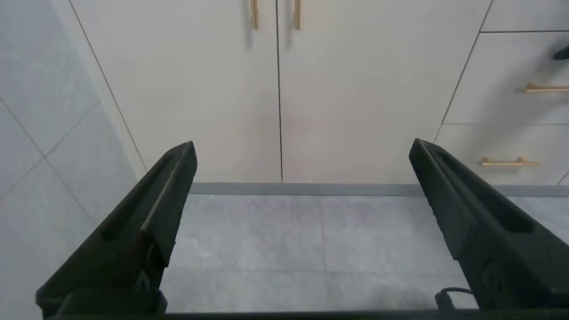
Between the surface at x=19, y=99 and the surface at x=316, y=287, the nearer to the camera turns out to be the surface at x=19, y=99.
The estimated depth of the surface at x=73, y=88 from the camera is 24.6 in.
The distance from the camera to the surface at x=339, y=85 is 27.4 in.
